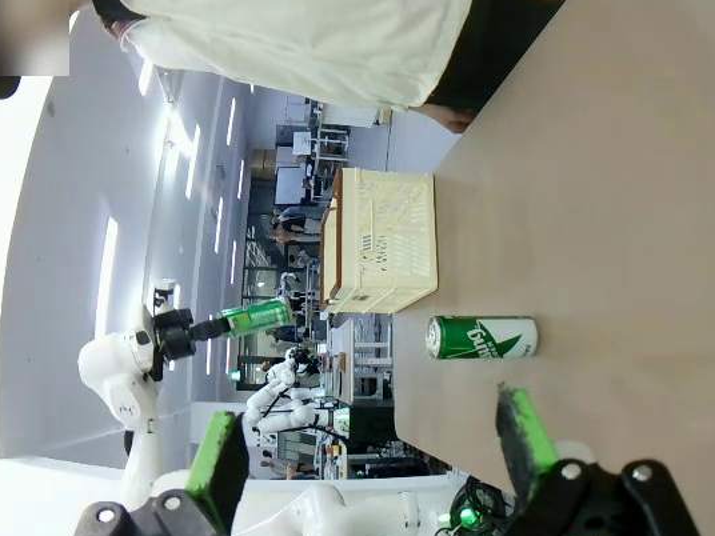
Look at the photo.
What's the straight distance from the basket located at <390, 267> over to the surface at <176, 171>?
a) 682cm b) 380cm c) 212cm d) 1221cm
b) 380cm
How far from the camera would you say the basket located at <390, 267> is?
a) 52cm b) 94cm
b) 94cm
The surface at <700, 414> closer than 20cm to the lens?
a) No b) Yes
a) No
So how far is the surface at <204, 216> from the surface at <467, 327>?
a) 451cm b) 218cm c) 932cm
a) 451cm
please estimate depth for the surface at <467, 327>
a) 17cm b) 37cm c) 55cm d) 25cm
c) 55cm
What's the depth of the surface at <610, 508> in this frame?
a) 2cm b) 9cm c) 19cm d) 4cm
b) 9cm
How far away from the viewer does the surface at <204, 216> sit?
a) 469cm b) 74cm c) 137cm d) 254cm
a) 469cm
